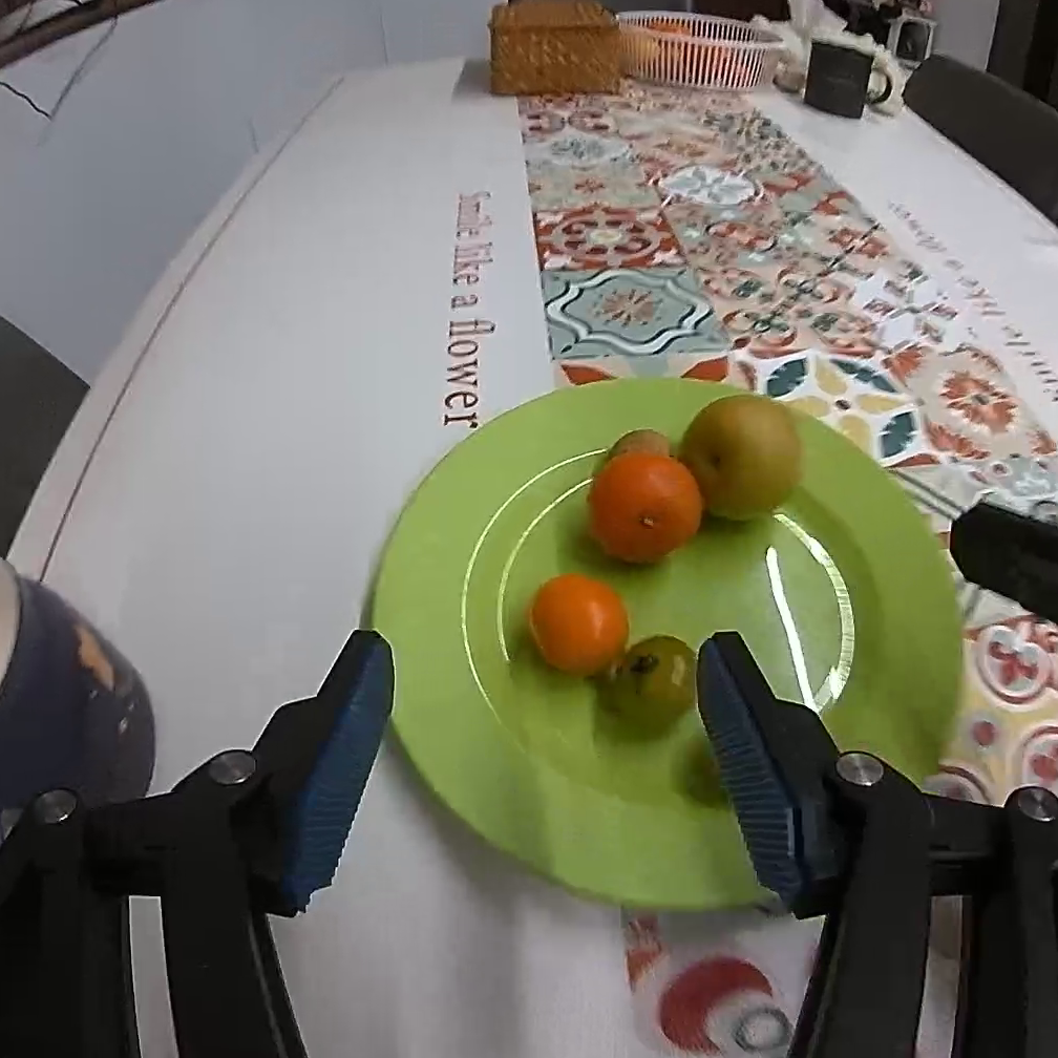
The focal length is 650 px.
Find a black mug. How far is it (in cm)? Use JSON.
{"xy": [841, 72], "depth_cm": 63.2}
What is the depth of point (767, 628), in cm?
22.3
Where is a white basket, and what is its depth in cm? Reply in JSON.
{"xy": [671, 48], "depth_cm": 67.1}
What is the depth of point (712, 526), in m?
0.253
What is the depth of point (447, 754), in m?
0.183
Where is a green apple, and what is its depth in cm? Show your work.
Pixel: (741, 446)
Endpoints: (729, 396), (753, 518)
Size in pixels = √((753 − 729)² + (518 − 396)²) = 124 px
Real size ≈ 4.6 cm
Depth = focal length × real size / size in pixels = 650 × 4.6 / 124 = 24.1 cm
